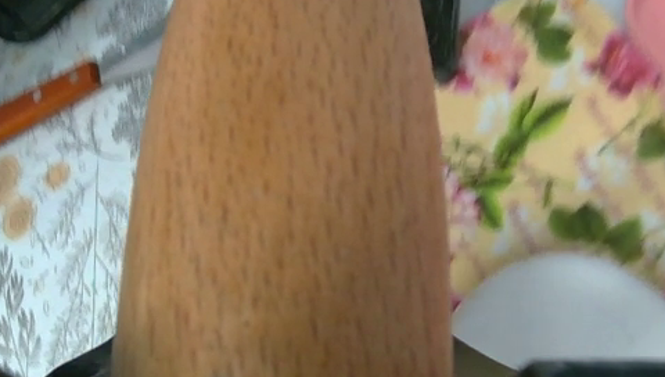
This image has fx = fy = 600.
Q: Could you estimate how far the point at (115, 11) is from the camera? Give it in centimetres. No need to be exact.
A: Roughly 42 centimetres.
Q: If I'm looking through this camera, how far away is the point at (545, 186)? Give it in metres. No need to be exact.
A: I'd say 0.27 metres.
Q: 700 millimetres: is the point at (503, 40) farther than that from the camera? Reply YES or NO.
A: NO
